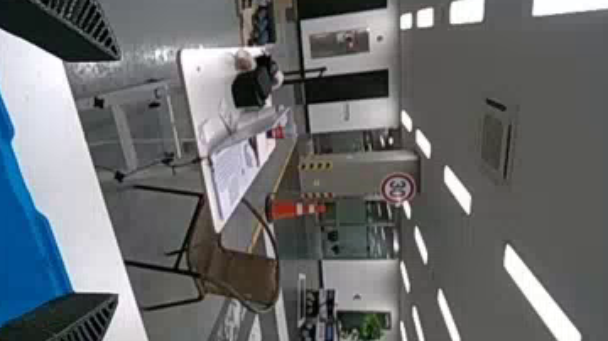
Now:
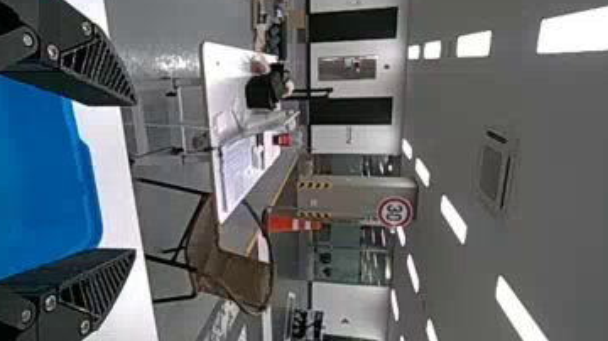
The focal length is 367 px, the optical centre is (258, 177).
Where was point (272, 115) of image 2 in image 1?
[262, 113]
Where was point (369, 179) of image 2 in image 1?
[370, 155]
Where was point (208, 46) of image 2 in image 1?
[186, 54]
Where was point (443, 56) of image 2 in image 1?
[436, 24]
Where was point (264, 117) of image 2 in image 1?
[254, 115]
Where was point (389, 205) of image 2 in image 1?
[391, 181]
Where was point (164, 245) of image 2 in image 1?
[167, 246]
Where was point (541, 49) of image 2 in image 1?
[537, 11]
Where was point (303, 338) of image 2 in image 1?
[317, 317]
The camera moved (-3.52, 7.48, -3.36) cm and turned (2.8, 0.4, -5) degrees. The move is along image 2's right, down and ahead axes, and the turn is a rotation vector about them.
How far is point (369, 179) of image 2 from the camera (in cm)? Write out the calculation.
Match in image 1: (370, 155)
Lens distortion: small
Without the rotation = (370, 155) rotated by (-2.8, -0.4, 5) degrees = (368, 183)
Disparity in y = 183 − 179 = 4 px, too small to triangulate
Depth ≈ 838.2 cm
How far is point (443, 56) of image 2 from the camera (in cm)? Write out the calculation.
Match in image 1: (436, 24)
Lens distortion: small
Without the rotation = (436, 24) rotated by (-2.8, -0.4, 5) degrees = (441, 61)
Disparity in y = 61 − 56 = 5 px, too small to triangulate
Depth ≈ 616.5 cm
